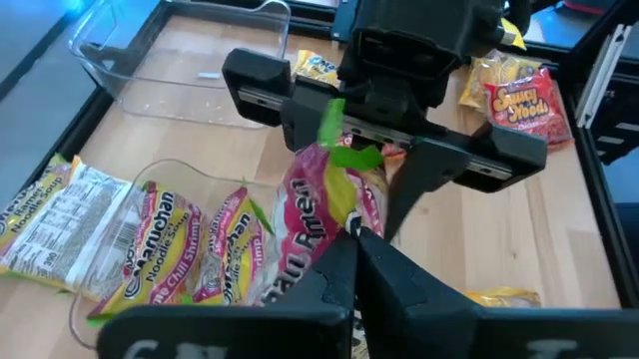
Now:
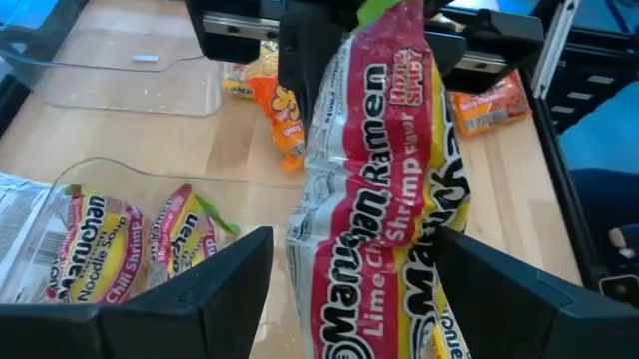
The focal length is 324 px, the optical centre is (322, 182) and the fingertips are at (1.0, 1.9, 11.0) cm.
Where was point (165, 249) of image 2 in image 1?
[221, 243]
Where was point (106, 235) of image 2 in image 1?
[172, 227]
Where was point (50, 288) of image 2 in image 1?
[125, 267]
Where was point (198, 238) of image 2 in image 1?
[248, 236]
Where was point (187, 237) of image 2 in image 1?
[240, 234]
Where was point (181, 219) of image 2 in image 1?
[236, 218]
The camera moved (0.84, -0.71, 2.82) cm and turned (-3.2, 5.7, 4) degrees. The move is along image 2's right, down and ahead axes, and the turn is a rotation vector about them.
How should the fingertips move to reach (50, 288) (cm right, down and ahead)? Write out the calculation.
Match in image 1: (125, 267)
Lens distortion: small
Without the rotation = (125, 267) rotated by (3.2, -5.7, -4) degrees = (88, 268)
Parallax in x = 88 - 50 = 38 px
Pixels from centre = 88 - 322 = -234 px
Depth = (focal length × move right - pixels from centre × move ahead) / parallax = (324 × 0.84 - (-234) × 2.82) / 38 = (272.16 - (-659.88)) / 38 = 932.04 / 38 = 24.5 cm
Right of the camera ≈ -20.9 cm
Down from the camera ≈ 8.1 cm
Offset = (right, down, depth) - fingertips = (-20.9, 8.1, 24.5) - (1.0, 1.9, 11.0) = (-21.9, 6.2, 13.5) cm
Between the fingers? no
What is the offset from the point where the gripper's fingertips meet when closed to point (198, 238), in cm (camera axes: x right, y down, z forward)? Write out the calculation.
Match in image 1: (248, 236)
Lens distortion: small, but the point shifts too little to triangulate reliably
Estimated depth ≈ 27.0 cm
Right of the camera = (x - centre x) × depth / focal length = (198 - 322) × 27.0 / 324 = -10.3 cm
Down from the camera = (y - centre y) × depth / focal length = (238 - 182) × 27.0 / 324 = 4.7 cm
Offset = (right, down, depth) - fingertips = (-10.3, 4.7, 27.0) - (1.0, 1.9, 11.0) = (-11.3, 2.8, 16.0) cm
Between the fingers? no
